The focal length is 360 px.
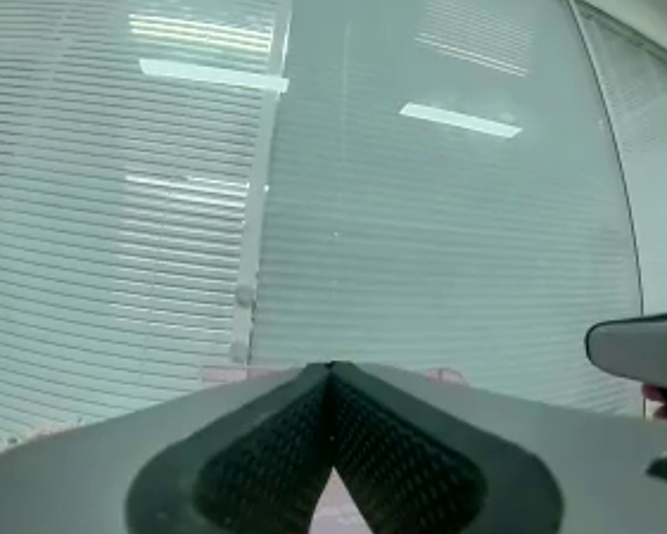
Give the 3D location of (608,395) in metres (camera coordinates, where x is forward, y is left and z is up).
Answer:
(0.798, -0.688, -0.358)

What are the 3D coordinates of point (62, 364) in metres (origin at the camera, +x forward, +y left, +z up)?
(0.547, 0.463, -0.192)

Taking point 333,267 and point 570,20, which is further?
point 570,20

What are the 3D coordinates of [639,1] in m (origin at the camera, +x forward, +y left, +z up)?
(1.166, -1.607, 1.242)

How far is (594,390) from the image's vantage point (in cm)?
78.8

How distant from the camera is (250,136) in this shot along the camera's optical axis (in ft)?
2.17

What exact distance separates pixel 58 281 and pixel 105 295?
0.10 meters

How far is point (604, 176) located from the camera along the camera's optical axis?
0.89 m

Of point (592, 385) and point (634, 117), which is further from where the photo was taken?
point (634, 117)

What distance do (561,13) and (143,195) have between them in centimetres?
147.1

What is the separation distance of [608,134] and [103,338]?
56.05 inches

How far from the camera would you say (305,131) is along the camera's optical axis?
69.3cm

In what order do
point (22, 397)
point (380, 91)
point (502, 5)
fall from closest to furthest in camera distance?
1. point (22, 397)
2. point (380, 91)
3. point (502, 5)

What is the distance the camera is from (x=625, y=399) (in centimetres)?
81.1

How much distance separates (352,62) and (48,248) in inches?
29.44

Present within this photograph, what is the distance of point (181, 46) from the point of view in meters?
0.64

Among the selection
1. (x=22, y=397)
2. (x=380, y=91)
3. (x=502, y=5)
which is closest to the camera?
(x=22, y=397)

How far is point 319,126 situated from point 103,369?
61.6 centimetres

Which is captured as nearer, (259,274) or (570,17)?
(259,274)

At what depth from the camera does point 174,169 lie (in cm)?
62.4

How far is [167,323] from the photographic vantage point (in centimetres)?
60.0

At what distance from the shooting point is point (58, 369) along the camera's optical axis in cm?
54.4

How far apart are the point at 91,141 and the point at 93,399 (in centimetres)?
47.9
